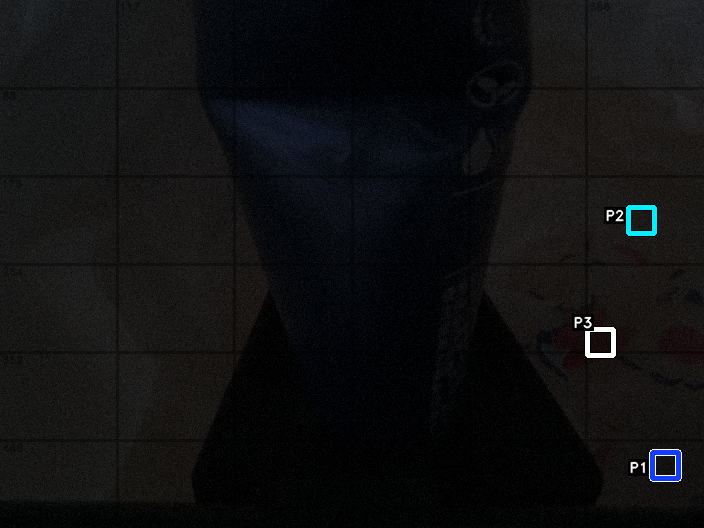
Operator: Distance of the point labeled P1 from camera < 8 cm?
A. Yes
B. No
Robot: B
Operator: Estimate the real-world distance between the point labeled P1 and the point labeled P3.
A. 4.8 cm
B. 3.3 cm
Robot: A
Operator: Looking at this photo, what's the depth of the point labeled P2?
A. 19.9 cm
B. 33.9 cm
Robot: A
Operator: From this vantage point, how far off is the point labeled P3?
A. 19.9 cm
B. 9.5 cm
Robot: A
